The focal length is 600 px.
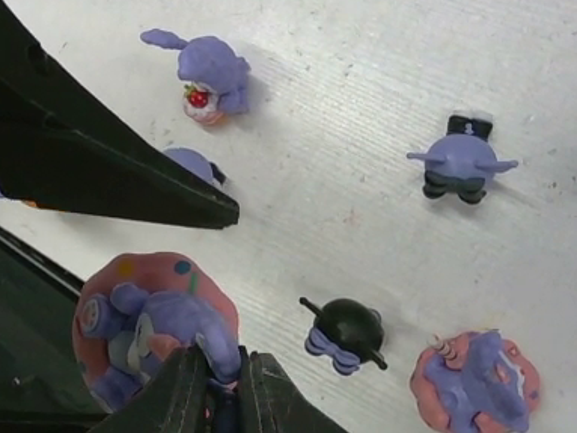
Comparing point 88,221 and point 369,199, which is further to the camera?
point 88,221

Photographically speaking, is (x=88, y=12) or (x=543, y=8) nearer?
(x=543, y=8)

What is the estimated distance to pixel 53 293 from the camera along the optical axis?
41.0 centimetres

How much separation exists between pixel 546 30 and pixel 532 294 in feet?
0.470

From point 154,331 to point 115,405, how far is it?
0.040m

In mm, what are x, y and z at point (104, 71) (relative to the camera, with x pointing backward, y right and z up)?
(-410, -129, 101)

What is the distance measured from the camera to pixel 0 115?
13.4 centimetres

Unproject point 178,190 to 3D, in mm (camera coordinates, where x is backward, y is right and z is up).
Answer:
(-170, -32, 7)

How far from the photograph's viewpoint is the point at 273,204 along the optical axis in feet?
1.227

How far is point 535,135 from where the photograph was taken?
0.339 meters

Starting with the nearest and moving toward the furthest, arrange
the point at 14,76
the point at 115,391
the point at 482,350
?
the point at 14,76, the point at 115,391, the point at 482,350

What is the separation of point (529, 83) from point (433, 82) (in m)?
0.050

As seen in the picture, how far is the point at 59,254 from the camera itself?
0.411 m

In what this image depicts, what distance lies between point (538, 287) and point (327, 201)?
12.5cm

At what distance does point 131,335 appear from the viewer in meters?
0.176

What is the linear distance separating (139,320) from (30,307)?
290 millimetres

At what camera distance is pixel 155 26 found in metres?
0.402

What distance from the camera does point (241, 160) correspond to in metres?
0.381

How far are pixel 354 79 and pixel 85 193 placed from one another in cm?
23.1

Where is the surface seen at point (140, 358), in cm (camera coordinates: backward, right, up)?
(-16.1, -4.1, -4.0)

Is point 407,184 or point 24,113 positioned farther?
point 407,184

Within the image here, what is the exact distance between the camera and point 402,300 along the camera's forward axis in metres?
0.351

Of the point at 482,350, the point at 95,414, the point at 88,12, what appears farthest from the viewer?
the point at 88,12
